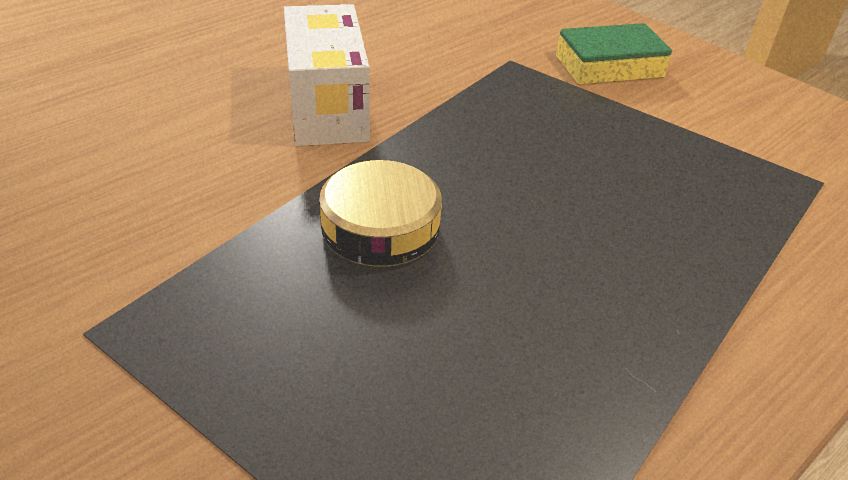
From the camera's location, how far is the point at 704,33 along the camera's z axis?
2.454m

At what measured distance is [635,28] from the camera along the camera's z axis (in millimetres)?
751

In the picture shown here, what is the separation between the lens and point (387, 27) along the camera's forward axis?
0.797 m

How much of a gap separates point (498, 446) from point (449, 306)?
108 mm

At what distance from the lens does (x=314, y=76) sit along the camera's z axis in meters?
0.583

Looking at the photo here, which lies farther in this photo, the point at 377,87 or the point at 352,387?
the point at 377,87

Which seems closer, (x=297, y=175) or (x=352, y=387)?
(x=352, y=387)

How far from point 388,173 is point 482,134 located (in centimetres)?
13.9

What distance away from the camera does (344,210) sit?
50.4cm

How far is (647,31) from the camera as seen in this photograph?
0.748 m

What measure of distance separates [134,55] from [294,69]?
240 mm

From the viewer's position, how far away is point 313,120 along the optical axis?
0.608m

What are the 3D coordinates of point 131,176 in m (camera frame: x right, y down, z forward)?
(-0.227, -0.049, 0.582)

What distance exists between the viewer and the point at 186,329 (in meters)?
0.465

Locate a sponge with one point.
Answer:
[613,53]

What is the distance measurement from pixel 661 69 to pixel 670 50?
2.0 centimetres

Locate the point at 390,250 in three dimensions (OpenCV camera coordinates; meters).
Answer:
(-0.022, 0.007, 0.501)
